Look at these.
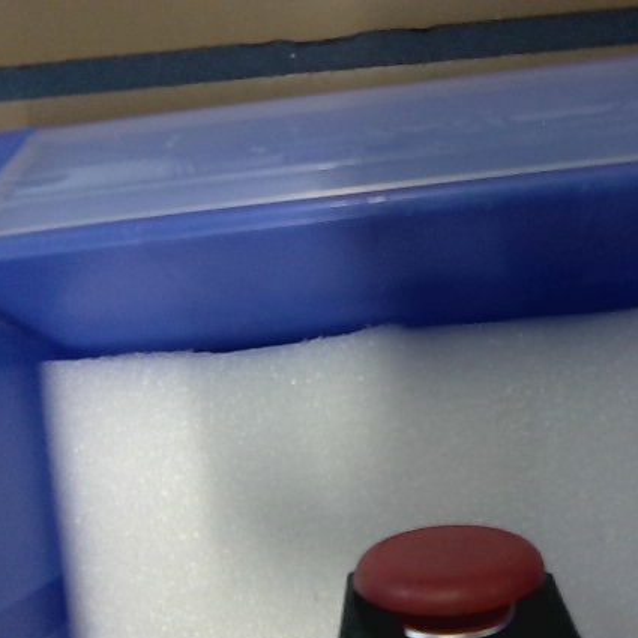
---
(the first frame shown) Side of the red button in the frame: right.
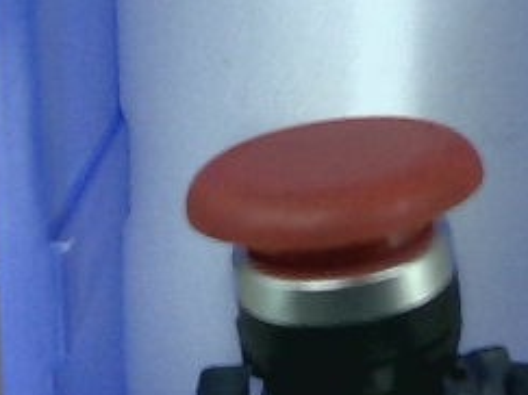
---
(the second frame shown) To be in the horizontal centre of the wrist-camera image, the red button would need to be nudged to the left.
